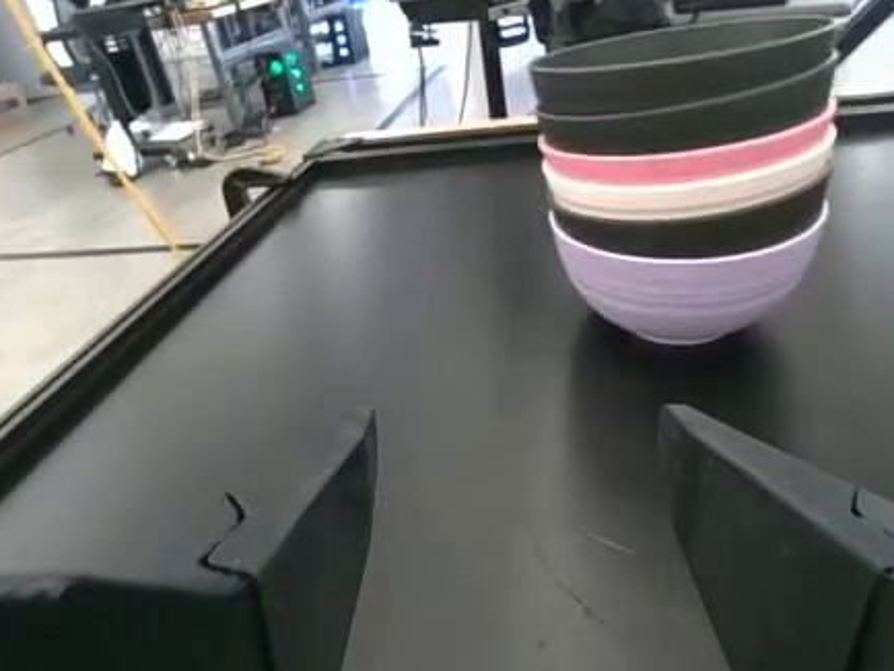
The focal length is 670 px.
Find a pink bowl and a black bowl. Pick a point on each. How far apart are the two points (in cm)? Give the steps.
Pink bowl: pixel (664, 167), depth: about 30.5 cm
Black bowl: pixel (682, 64), depth: about 28.3 cm
Difference across the image: about 3.9 cm
Depth difference = 30.5 - 28.3 = 2.2 cm
Distance = sqrt(difference across the image^2 + depth difference^2) = sqrt(3.9^2 + 2.2^2) = 4.5 cm
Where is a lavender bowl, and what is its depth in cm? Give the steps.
Pixel: (682, 301)
Edge pixels: (573, 282), (804, 274)
Size in pixels = sqrt((804 - 573)^2 + (282 - 274)^2) = 231 px
Real size: about 11.7 cm
Depth = focal length * real size / size in pixels = 670 * 11.7 / 231 = 33.9 cm
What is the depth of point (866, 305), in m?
0.406
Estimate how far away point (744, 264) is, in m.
0.322
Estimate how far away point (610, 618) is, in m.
0.255
